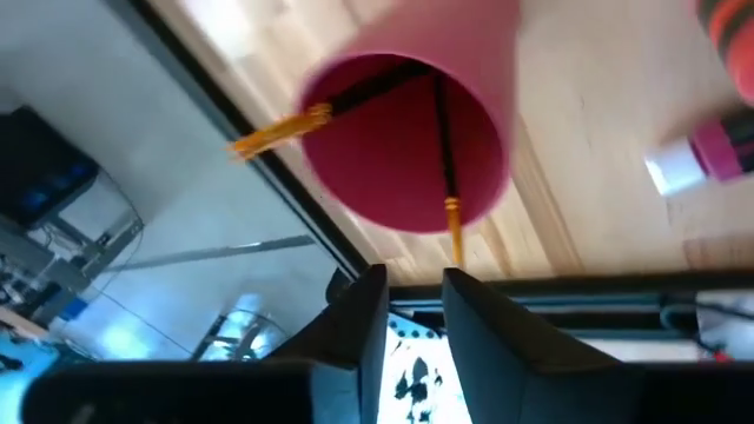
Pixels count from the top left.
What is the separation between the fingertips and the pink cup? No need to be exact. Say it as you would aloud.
seven centimetres

